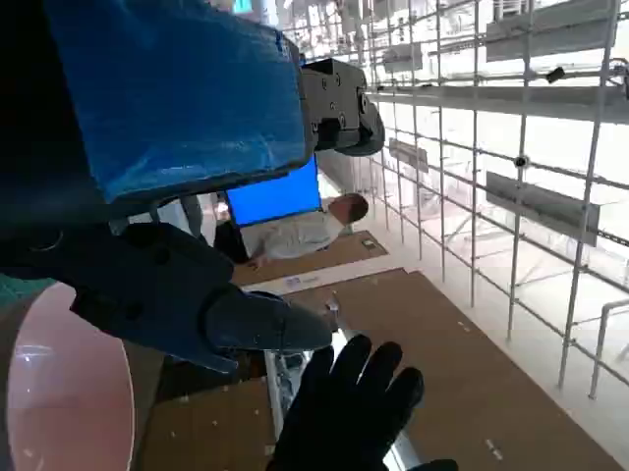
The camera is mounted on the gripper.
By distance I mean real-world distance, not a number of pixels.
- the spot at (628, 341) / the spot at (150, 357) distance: 3.26 metres.
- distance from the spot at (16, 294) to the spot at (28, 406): 0.08 metres.
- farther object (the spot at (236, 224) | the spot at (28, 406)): The spot at (236, 224).
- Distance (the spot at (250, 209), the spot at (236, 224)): 0.08 metres.
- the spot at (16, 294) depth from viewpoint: 0.29 metres.
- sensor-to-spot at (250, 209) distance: 1.43 metres.
